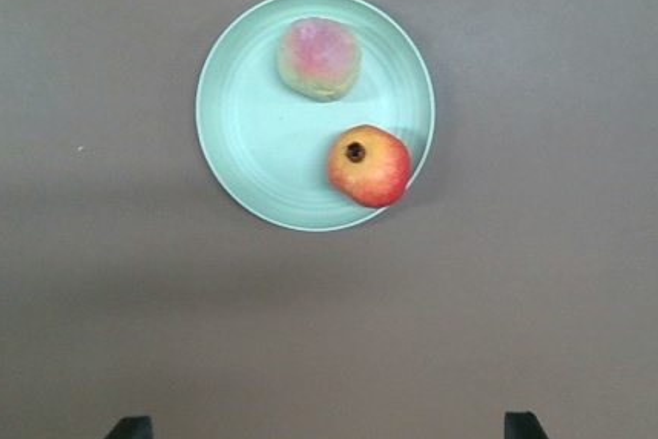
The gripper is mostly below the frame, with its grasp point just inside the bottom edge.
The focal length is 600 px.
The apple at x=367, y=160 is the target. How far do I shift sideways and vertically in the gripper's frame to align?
Right 0.013 metres; up 0.061 metres
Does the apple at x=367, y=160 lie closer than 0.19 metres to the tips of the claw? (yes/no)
No
